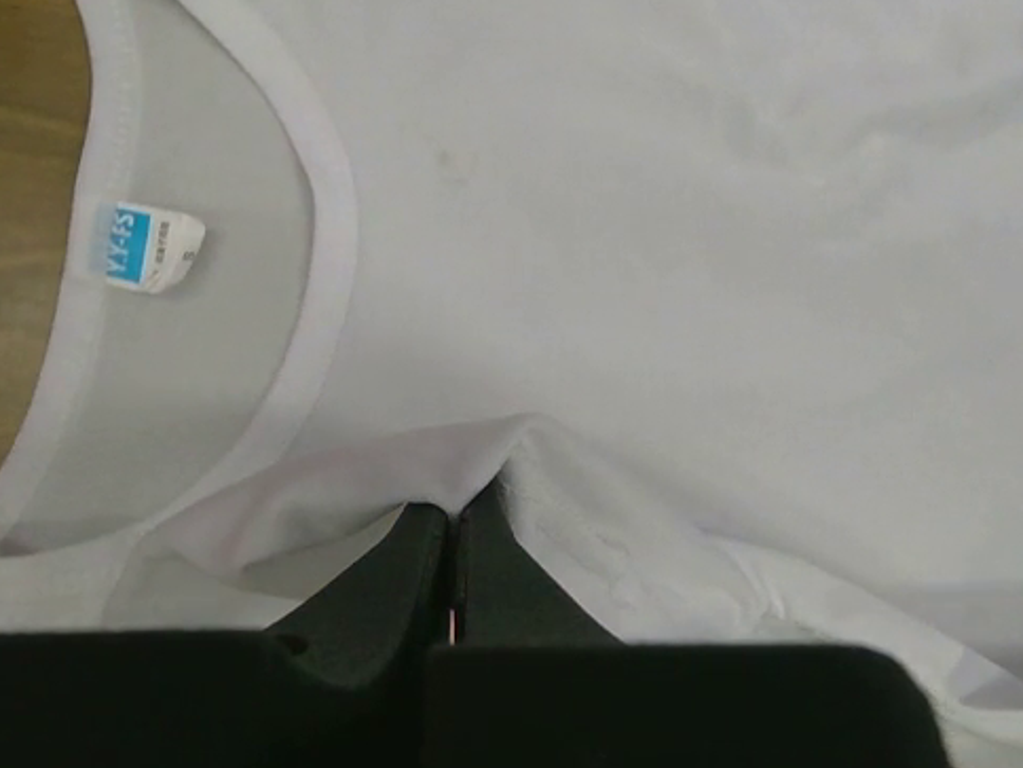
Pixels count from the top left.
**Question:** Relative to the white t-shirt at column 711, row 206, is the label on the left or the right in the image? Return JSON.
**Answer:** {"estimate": "left"}

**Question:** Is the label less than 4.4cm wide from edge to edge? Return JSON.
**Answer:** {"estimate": true}

